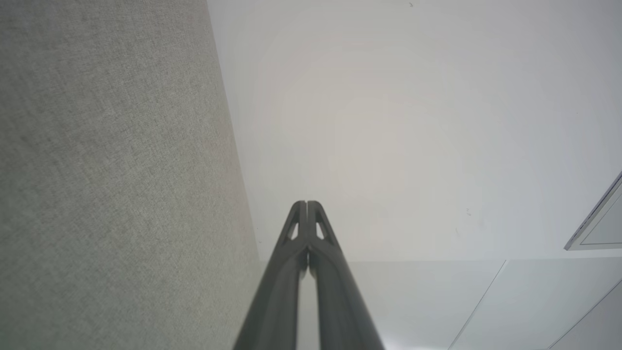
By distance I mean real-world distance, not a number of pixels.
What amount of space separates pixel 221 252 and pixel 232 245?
0.040 meters

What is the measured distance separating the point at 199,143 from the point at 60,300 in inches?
6.89

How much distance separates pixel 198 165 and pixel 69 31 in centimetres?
15.4

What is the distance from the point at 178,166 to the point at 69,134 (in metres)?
0.099

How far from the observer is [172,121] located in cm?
21.4

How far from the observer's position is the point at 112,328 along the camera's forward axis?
0.149 metres

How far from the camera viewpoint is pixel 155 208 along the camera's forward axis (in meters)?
0.189

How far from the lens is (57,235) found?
11.7 cm

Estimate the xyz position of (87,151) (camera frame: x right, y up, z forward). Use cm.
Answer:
(-13.1, 0.9, 13.4)

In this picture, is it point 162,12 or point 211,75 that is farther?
point 211,75

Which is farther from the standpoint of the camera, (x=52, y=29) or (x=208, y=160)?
(x=208, y=160)

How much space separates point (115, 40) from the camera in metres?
0.154

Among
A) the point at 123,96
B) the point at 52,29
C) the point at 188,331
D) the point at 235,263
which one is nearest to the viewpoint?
the point at 52,29

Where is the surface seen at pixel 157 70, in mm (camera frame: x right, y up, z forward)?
(-128, 81, 195)

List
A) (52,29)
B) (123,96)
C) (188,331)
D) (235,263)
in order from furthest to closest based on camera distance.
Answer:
(235,263)
(188,331)
(123,96)
(52,29)

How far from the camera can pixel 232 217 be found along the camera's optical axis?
353 millimetres

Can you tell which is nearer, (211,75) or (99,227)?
(99,227)

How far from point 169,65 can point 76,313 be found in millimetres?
197

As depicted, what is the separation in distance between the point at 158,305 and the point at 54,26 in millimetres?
205

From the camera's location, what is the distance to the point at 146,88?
7.17 inches

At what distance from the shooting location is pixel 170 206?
0.682 ft

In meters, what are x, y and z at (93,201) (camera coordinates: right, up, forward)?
(-0.130, -0.020, 0.137)

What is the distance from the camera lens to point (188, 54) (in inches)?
9.79
